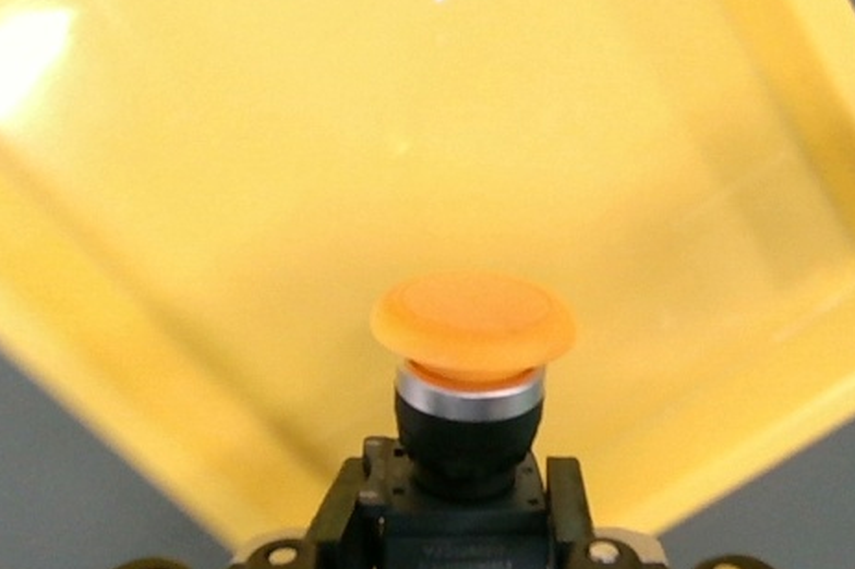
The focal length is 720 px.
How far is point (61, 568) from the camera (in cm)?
29.0
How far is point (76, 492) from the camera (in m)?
0.277
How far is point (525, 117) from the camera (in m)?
0.233
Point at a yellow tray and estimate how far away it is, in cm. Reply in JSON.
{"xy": [242, 69], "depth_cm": 22.2}
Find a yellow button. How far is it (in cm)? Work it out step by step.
Pixel: (469, 327)
Endpoints: (373, 329), (573, 329)
Size in pixels = 573 - 373 = 200 px
True size ~ 3.8 cm
Distance from the camera = focal length * true size / size in pixels = 720 * 3.8 / 200 = 13.7 cm
